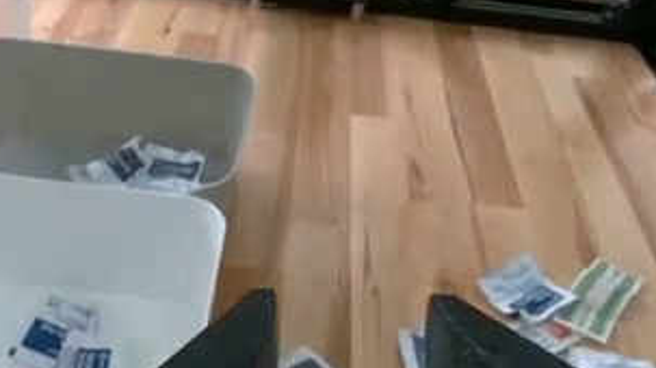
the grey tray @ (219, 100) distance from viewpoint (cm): 49.4
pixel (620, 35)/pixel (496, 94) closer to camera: pixel (496, 94)
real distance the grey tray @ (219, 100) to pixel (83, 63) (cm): 9.7
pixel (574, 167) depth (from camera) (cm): 58.2
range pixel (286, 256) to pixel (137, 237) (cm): 11.2
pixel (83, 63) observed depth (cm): 48.3
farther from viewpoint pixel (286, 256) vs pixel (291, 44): pixel (291, 44)
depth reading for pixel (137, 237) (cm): 38.4
